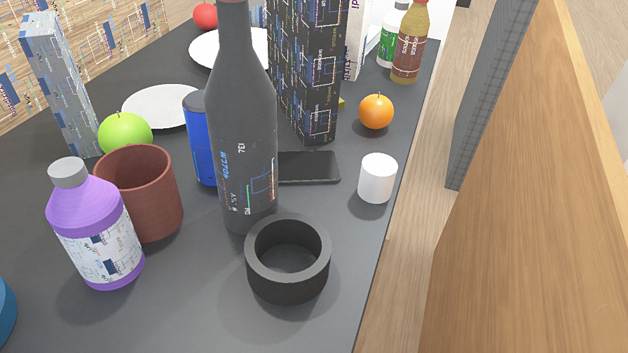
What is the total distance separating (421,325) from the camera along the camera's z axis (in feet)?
4.244

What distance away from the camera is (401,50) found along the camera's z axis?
2.564ft

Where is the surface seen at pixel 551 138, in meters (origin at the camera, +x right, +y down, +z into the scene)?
(0.335, -0.054, 0.557)

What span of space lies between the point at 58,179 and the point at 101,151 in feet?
0.918

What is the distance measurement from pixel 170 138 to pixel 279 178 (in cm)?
20.9

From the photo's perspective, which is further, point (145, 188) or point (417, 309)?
point (417, 309)

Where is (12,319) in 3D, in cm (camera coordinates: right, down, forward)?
(-30.9, 14.7, 40.7)

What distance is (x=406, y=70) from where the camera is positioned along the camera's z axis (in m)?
0.802

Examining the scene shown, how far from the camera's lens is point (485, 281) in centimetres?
69.3

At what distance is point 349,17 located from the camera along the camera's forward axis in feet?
2.428

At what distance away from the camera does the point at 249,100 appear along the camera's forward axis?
0.386 metres

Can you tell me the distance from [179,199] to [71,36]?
699 millimetres

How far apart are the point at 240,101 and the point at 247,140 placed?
4.5 cm

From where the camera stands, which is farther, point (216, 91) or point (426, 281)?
point (426, 281)

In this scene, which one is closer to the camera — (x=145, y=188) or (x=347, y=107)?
(x=145, y=188)

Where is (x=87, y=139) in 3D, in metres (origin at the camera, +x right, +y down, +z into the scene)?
(-0.336, -0.055, 0.586)

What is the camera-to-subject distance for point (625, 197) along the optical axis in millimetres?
357

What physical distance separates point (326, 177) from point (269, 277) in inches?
8.44

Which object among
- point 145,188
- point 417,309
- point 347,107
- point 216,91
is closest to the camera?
point 216,91

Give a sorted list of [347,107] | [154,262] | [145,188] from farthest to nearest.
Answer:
1. [347,107]
2. [154,262]
3. [145,188]

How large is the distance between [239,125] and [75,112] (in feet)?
1.004

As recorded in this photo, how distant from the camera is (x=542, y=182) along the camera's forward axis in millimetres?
547

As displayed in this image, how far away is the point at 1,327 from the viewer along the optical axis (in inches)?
15.29
